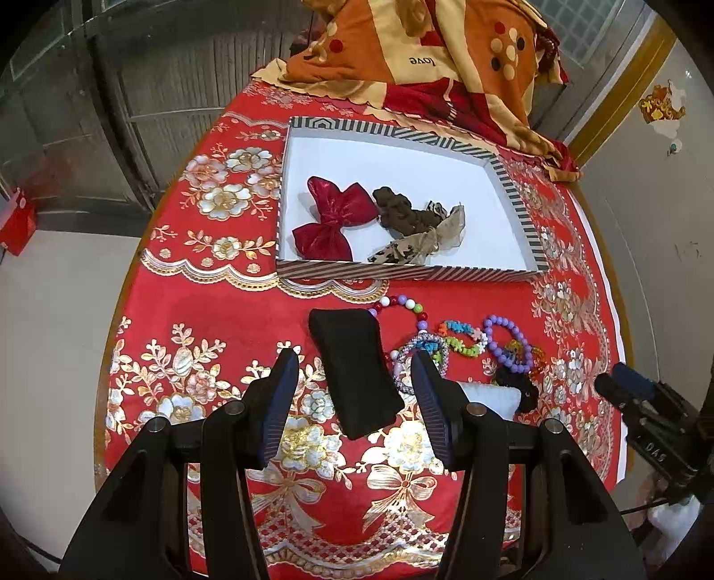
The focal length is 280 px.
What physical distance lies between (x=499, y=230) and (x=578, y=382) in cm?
25.1

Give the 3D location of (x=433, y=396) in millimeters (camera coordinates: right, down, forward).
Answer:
(27, 36, 87)

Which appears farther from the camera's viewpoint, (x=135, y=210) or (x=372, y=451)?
(x=135, y=210)

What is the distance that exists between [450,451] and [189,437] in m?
0.079

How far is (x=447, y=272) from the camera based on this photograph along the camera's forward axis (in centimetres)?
26.3

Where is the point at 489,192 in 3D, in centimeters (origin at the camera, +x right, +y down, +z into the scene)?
(21.4, -15.7, 37.6)

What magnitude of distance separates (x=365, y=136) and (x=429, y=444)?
38.6 cm

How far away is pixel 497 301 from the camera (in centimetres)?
29.7

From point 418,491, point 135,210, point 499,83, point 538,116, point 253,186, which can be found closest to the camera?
point 418,491

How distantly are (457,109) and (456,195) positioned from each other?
263 millimetres

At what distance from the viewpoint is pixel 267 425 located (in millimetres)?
75

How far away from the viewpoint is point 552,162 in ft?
1.586

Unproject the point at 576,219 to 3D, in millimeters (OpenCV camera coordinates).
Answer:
(481, -156, 433)

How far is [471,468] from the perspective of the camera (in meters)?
0.054

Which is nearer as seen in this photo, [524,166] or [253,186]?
[253,186]

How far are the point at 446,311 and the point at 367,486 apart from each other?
0.618ft

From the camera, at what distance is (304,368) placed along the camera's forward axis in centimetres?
22.8

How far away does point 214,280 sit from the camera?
0.240m

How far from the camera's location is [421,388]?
0.103m

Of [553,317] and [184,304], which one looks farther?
[553,317]

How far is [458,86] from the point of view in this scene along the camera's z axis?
428 millimetres

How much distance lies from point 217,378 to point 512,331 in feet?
1.016

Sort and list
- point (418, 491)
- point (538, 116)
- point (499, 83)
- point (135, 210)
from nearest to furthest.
point (418, 491), point (499, 83), point (538, 116), point (135, 210)
